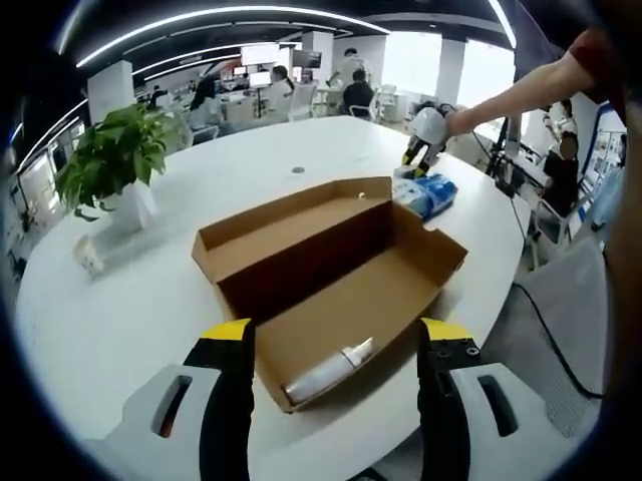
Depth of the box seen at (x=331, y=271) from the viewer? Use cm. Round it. 33 cm
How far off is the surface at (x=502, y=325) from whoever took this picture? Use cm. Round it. 25 cm
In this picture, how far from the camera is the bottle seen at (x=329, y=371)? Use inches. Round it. 8 in
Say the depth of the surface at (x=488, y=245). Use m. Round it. 0.40 m
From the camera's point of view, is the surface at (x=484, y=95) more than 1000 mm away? yes
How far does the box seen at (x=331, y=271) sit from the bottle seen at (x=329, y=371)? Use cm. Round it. 16 cm
